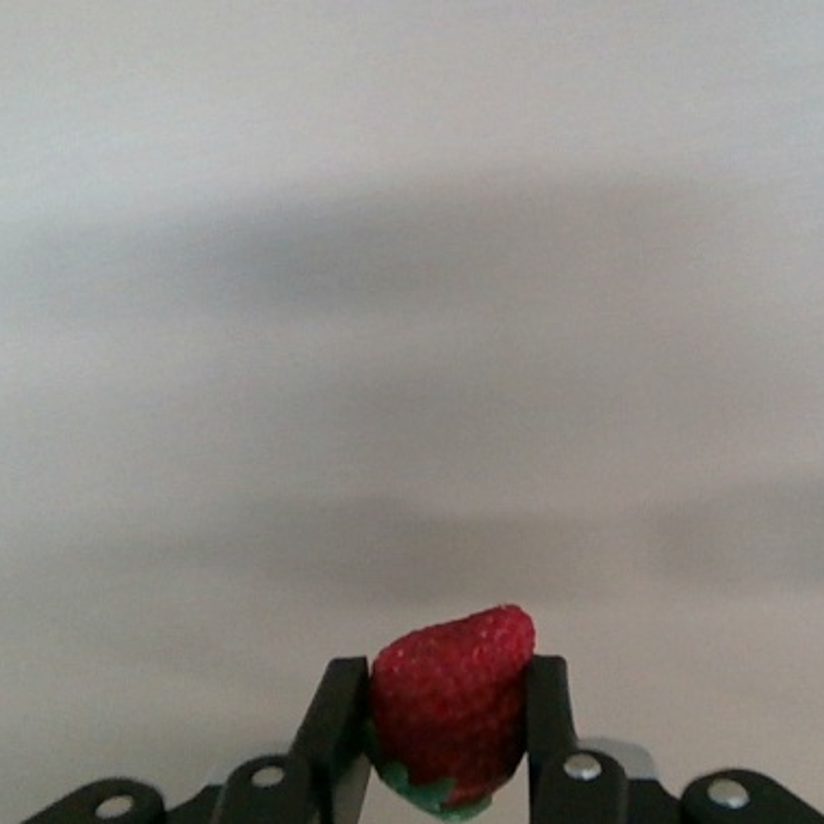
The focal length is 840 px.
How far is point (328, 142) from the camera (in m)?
0.225
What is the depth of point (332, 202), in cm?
23.0
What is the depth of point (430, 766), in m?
0.143
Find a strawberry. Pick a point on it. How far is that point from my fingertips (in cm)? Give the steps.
Where the fingertips would meet: pixel (446, 703), depth ≈ 16.4 cm
Strawberry: pixel (445, 736), depth ≈ 14.2 cm
Ahead = object depth - fingertip depth = 14.2 - 16.4 = -2.2 cm
Right of the fingertips ≈ 0.1 cm
Down from the fingertips ≈ -0.2 cm
Total distance = sqrt(ahead^2 + right^2 + down^2) = sqrt((-2.2)^2 + 0.1^2 + (-0.2)^2) = 2.2 cm
